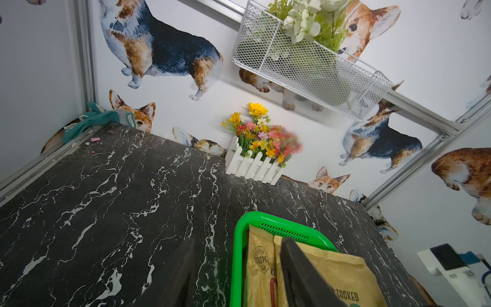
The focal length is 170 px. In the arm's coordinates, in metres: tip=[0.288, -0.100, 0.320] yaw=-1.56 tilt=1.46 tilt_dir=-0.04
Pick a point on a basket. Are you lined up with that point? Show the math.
Basket: pixel (265, 217)
Spot straight below the gripper: below the image
Gap right in the image ≈ 0.156 m
Gap up in the image ≈ 0.202 m
Image right, in the arm's axes = (cos(yaw), sin(yaw)) = (cos(-1.56), sin(-1.56)) = (0.011, -1.000)
Image up, in the arm's axes = (-sin(yaw), cos(yaw)) = (1.000, 0.011)
Move = gap right × image right + gap up × image up = 0.156 × (0.011, -1.000) + 0.202 × (1.000, 0.011) = (0.204, -0.154) m
Target = tip + move = (0.288, -0.100) + (0.204, -0.154) = (0.492, -0.254) m
Distance to move = √(0.204² + (-0.154)²) = 0.256 m
Lined up (within 0.02 m)? 0.256 ≥ 0.02, so no
